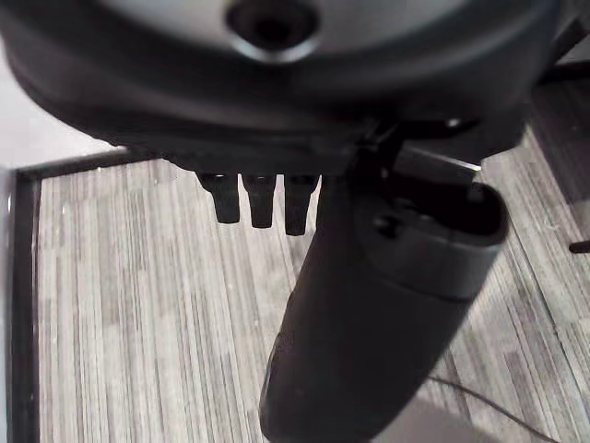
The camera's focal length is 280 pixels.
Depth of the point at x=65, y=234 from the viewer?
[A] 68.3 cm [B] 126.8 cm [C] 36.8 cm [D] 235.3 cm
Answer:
[A] 68.3 cm
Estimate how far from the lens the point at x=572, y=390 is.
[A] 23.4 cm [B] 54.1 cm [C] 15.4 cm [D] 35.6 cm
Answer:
[B] 54.1 cm
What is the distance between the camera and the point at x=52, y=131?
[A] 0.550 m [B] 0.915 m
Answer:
[A] 0.550 m
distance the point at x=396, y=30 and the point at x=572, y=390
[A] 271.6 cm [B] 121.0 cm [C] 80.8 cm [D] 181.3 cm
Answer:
[C] 80.8 cm
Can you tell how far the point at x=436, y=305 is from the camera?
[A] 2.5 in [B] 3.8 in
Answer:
[A] 2.5 in
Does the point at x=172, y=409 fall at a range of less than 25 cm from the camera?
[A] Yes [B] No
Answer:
[B] No
